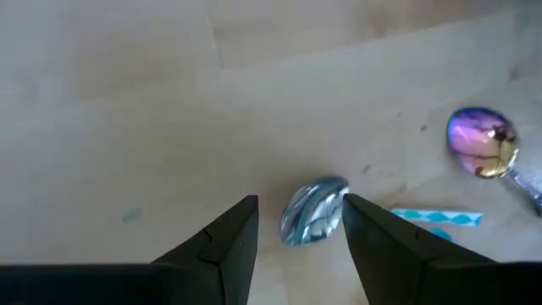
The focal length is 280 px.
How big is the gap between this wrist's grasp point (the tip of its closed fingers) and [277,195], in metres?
0.03

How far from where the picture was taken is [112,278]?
3.5 cm

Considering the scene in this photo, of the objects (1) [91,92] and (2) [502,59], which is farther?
(2) [502,59]

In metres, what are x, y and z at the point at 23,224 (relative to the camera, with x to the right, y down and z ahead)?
(-0.086, 0.024, 0.094)

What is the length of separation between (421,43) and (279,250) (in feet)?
0.44

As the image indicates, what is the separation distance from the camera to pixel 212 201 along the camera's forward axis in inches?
4.76

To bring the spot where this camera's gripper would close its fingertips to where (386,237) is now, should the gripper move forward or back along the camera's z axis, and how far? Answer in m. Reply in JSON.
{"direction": "back", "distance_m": 0.038}

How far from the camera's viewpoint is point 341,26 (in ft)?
0.41

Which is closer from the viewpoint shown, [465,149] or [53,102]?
[53,102]

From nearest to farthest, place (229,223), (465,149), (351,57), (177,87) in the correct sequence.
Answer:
1. (229,223)
2. (177,87)
3. (351,57)
4. (465,149)

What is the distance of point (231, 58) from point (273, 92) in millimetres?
23

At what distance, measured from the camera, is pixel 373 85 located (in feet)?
0.47

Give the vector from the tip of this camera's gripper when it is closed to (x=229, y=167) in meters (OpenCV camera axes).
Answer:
(-0.029, -0.014, 0.011)

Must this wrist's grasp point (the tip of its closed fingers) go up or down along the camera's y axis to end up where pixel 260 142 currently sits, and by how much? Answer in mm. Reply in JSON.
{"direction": "up", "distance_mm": 25}

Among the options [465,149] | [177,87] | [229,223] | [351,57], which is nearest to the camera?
[229,223]

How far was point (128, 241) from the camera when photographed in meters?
0.11

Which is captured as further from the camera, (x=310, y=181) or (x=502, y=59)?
(x=502, y=59)

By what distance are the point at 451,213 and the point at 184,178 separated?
0.18 metres

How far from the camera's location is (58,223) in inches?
3.85

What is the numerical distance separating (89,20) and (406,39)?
0.465 feet

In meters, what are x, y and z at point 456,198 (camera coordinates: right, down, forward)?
(0.136, 0.032, 0.201)

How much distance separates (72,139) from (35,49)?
0.03 m

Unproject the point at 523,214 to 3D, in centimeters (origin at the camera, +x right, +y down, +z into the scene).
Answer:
(23.4, 5.5, 25.4)

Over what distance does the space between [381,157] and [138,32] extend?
13.3 centimetres

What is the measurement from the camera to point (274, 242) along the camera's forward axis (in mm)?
141

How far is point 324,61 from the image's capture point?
0.414ft

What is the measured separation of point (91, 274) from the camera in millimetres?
35
